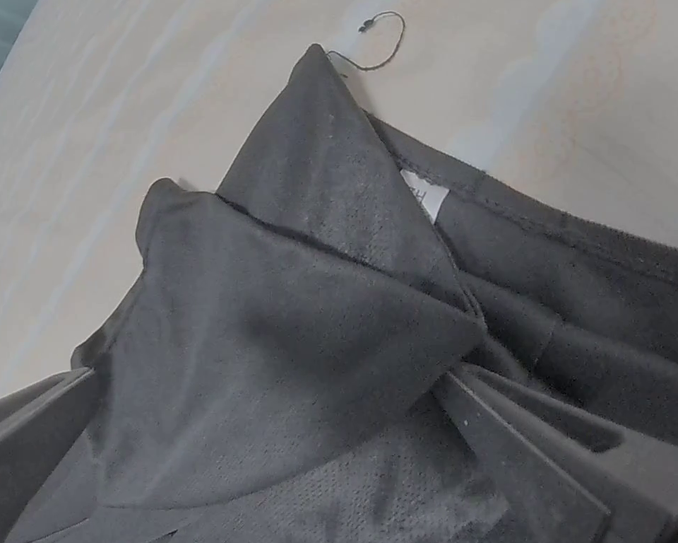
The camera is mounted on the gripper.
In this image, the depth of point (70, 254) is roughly 23cm.
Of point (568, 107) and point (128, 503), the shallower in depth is point (568, 107).
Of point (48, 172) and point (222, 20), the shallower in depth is point (222, 20).
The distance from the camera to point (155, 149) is 20cm.
